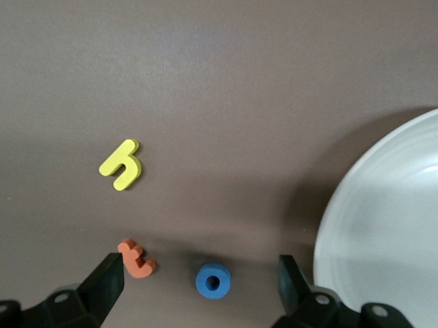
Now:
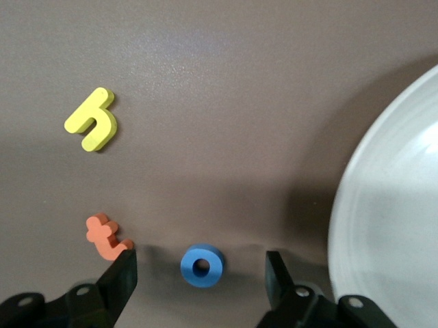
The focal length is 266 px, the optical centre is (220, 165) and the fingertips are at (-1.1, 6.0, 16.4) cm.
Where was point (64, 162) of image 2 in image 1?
[99, 199]
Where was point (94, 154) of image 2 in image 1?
[123, 192]
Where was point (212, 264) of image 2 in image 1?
[221, 280]
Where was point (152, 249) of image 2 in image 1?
[173, 269]
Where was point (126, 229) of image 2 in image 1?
[150, 251]
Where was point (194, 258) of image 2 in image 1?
[206, 275]
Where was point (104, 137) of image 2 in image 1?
[132, 178]
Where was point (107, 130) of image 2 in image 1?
[134, 172]
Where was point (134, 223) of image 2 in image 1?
[157, 246]
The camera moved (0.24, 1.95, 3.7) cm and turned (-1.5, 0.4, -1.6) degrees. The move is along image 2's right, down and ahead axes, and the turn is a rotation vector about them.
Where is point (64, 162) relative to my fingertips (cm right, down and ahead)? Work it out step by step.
Same point in image 1: (99, 199)
Lens distortion: small
Without the rotation = (99, 199) rotated by (1.5, -0.4, 1.6) degrees = (96, 189)
Disparity in x = 96 − 64 = 32 px
Pixels from centre = 96 − 220 = -124 px
Depth = (focal length × move right − pixels from centre × move ahead) ÷ disparity = (266 × 0.24 − (-124) × 3.7) ÷ 32 = (63.84 − (-458.8)) ÷ 32 = 522.64 ÷ 32 = 16.3 cm
Right of the camera ≈ -9.7 cm
Down from the camera ≈ -0.1 cm
Offset = (right, down, depth) − fingertips = (-9.7, -0.1, 16.3) − (-1.1, 6.0, 16.4) = (-8.6, -6.1, -0.1) cm
Between the fingers? no
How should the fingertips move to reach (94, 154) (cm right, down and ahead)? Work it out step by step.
Same point in image 1: (123, 192)
Lens distortion: small
Without the rotation = (123, 192) rotated by (1.5, -0.4, 1.6) degrees = (120, 182)
Disparity in y = 182 − 154 = 28 px
Pixels from centre = 182 − 165 = 17 px
Depth = (focal length × move down − pixels from centre × move ahead) ÷ disparity = (266 × 1.95 − 17 × 3.7) ÷ 28 = (518.7 − 62.9) ÷ 28 = 455.8 ÷ 28 = 16.3 cm
Right of the camera = (x − centre x) × depth ÷ focal length = (94 − 220) × 16.3 ÷ 266 = -7.7 cm
Down from the camera = (y − centre y) × depth ÷ focal length = (154 − 165) × 16.3 ÷ 266 = -0.7 cm
Offset = (right, down, depth) − fingertips = (-7.7, -0.7, 16.3) − (-1.1, 6.0, 16.4) = (-6.6, -6.7, -0.1) cm
Between the fingers? no
